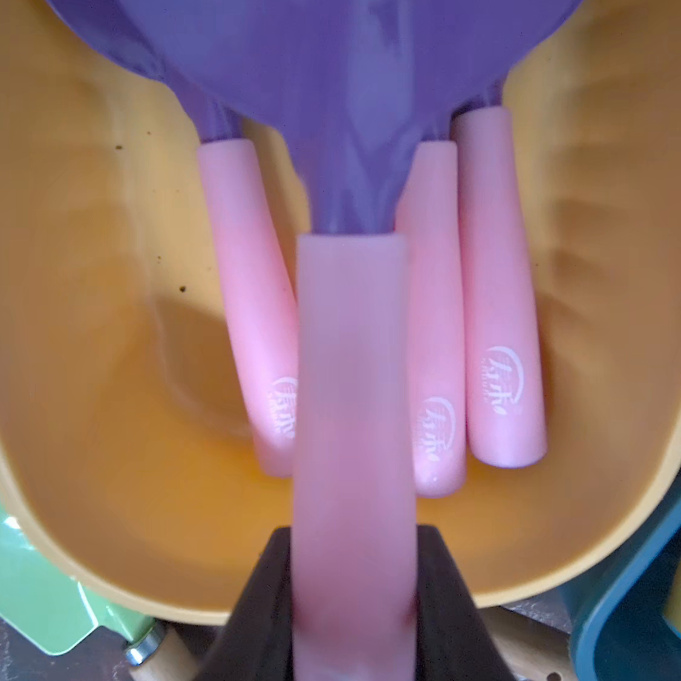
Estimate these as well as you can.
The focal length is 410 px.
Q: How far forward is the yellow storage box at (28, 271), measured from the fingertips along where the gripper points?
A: It's 2.7 centimetres.
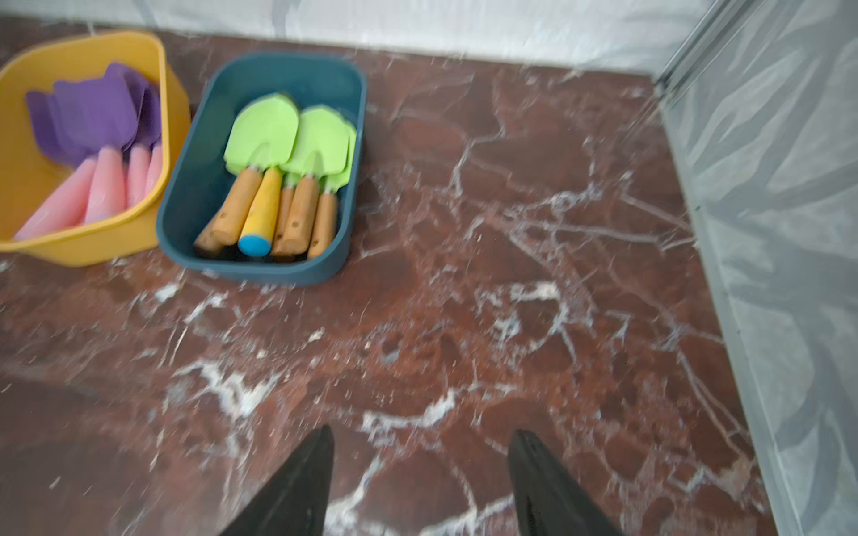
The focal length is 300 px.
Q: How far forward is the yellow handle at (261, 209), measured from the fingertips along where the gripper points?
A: It's 21.5 centimetres.
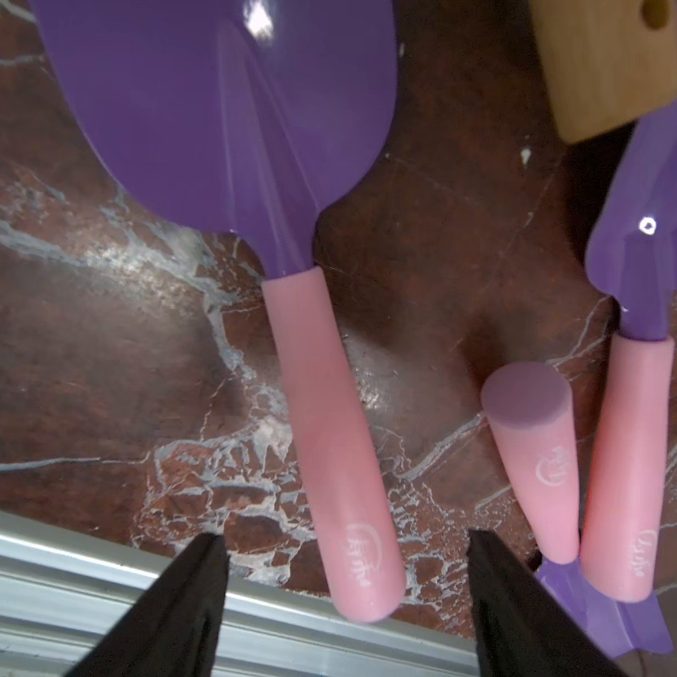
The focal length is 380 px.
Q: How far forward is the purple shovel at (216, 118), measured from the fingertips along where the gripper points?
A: It's 3.7 centimetres.
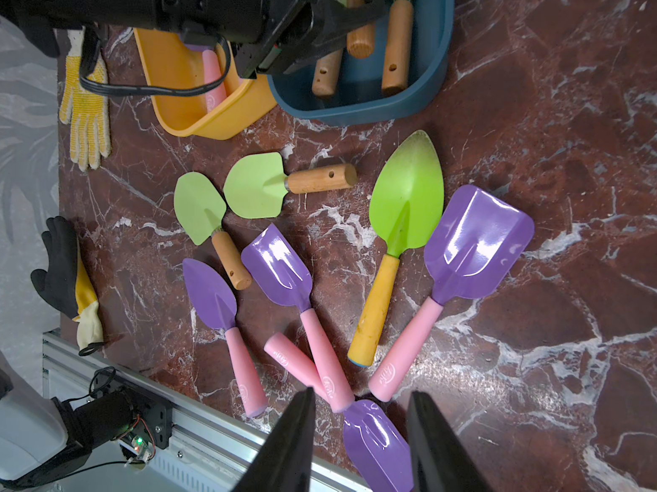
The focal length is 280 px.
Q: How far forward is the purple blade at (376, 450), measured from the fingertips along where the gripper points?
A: It's 11.2 centimetres.
